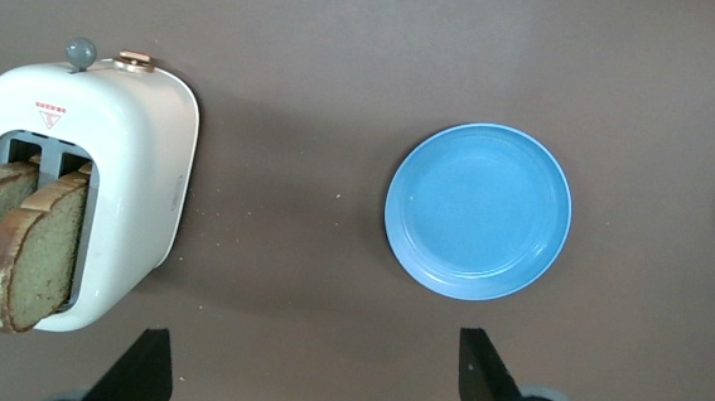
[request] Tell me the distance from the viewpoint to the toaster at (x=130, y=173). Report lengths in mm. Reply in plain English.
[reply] The toaster at (x=130, y=173) is at a depth of 392 mm.
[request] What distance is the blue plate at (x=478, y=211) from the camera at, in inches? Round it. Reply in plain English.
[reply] The distance from the camera to the blue plate at (x=478, y=211) is 21 in.
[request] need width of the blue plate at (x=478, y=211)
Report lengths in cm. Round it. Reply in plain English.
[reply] Measured across, the blue plate at (x=478, y=211) comes to 20 cm.
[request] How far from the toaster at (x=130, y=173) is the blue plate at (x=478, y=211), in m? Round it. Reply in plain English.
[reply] The vector from the blue plate at (x=478, y=211) to the toaster at (x=130, y=173) has a length of 0.36 m.
